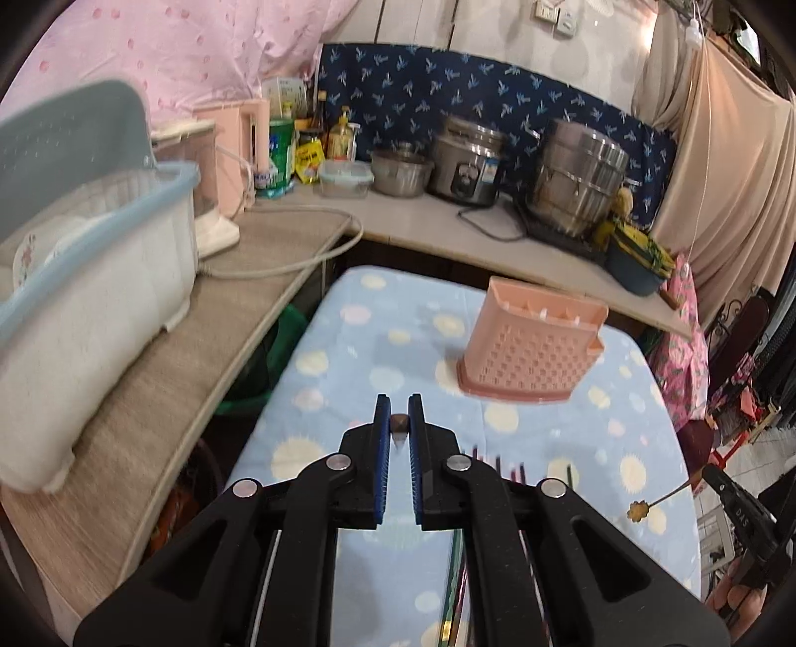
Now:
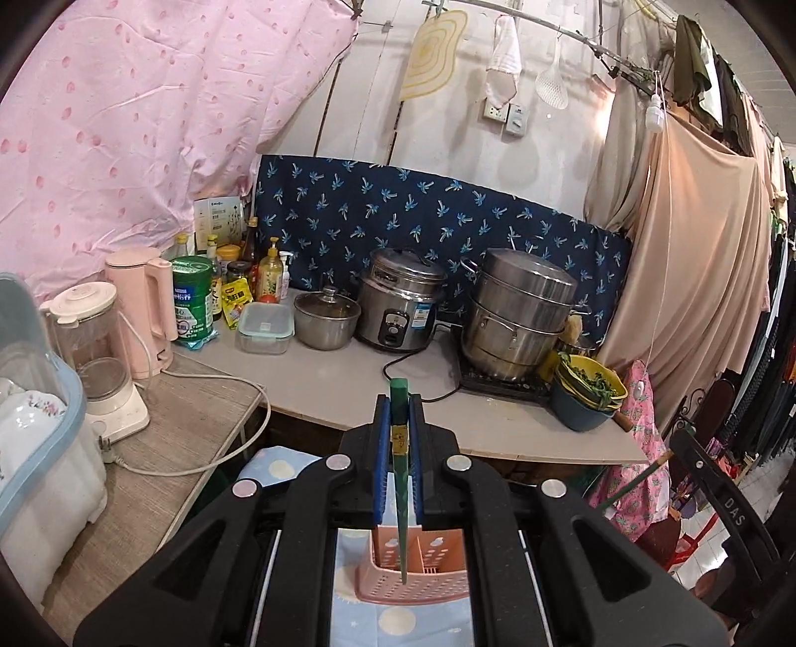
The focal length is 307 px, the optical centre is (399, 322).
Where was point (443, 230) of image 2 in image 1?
[504, 106]
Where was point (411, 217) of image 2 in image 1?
[473, 94]
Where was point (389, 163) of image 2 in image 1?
[450, 49]
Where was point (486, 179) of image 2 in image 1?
[540, 69]
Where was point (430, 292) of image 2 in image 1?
[497, 151]
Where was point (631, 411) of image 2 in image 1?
[677, 295]
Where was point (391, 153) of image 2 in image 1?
[450, 42]
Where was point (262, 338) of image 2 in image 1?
[345, 181]
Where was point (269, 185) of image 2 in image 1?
[332, 69]
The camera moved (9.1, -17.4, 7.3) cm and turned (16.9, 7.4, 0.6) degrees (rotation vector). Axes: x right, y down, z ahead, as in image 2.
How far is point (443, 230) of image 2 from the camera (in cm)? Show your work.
Same point in image 1: (504, 106)
Lens distortion: too large to triangulate
Estimated depth ≈ 99.3 cm
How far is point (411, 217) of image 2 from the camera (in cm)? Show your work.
Same point in image 1: (473, 94)
Lens distortion: too large to triangulate
Estimated depth ≈ 98.5 cm
